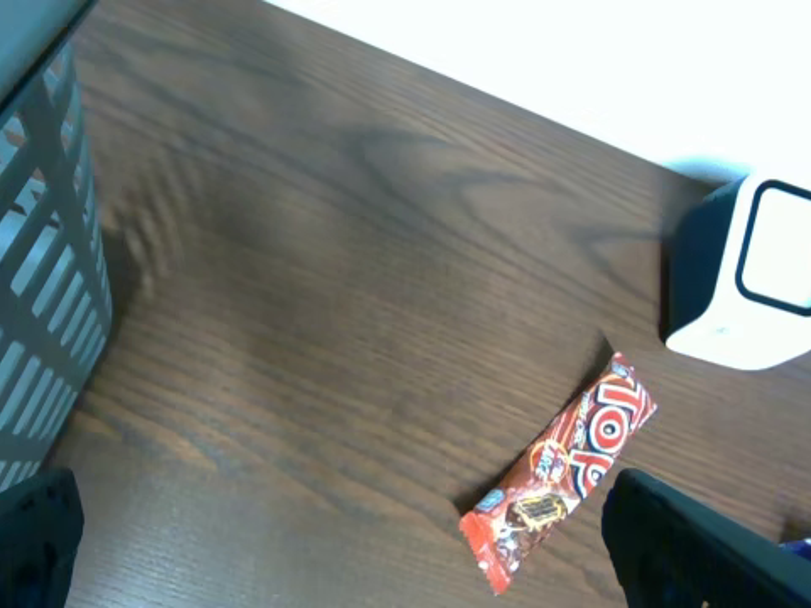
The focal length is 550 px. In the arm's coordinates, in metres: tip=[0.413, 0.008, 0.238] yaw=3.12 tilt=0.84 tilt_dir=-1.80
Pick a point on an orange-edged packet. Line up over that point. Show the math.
Orange-edged packet: pixel (561, 466)
Where the gripper would land: (242, 507)
Gap right in the picture ~ 0.199 m
Gap up in the picture ~ 0.025 m
Picture right, in the arm's axes = (cos(yaw), sin(yaw)) = (cos(3.12), sin(3.12)) = (-1.000, 0.022)
Picture up, in the arm's axes = (-sin(yaw), cos(yaw)) = (-0.022, -1.000)
Move = gap right * picture right + gap up * picture up = 0.199 * (-1.000, 0.022) + 0.025 * (-0.022, -1.000) = (-0.200, -0.021) m
Goal = tip + move = (0.413, 0.008) + (-0.200, -0.021) = (0.213, -0.013) m
Length of the move = sqrt((-0.200)**2 + (-0.021)**2) = 0.201 m
Lined up to begin with (within 0.02 m)? 0.201 >= 0.02, so no
